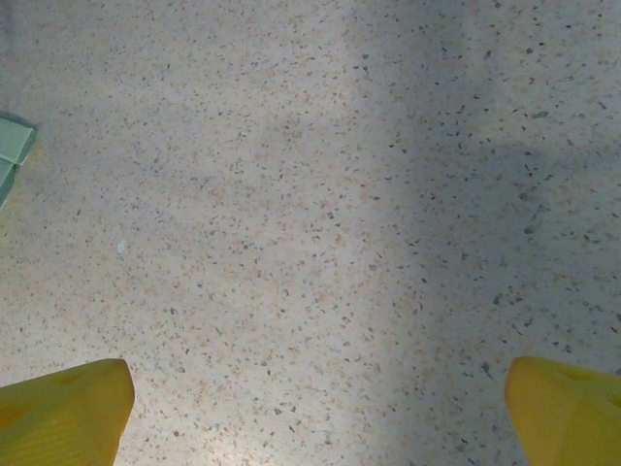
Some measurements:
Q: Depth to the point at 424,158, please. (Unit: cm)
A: 21.0 centimeters
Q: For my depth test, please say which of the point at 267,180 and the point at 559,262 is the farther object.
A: the point at 267,180
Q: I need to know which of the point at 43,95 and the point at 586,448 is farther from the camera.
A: the point at 43,95
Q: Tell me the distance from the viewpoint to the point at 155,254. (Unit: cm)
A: 26.9 centimeters
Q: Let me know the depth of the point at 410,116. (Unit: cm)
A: 21.9 centimeters
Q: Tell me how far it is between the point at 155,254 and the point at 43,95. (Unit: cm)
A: 24.5 centimeters
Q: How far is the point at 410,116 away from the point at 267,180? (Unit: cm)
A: 9.6 centimeters
